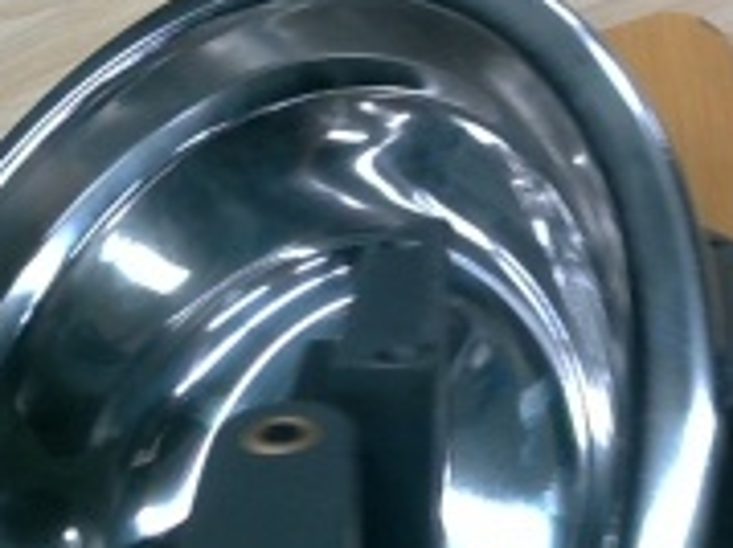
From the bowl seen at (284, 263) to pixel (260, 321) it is 1.1 cm.
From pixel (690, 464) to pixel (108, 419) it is 11.7 cm.
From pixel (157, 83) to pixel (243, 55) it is 1.7 cm.
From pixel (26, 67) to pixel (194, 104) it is 14.7 cm.
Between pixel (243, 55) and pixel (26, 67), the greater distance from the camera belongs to pixel (26, 67).
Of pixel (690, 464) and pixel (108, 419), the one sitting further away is pixel (108, 419).
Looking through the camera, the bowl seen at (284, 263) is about 16.0 cm away.
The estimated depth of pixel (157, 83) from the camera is 15.5 cm.
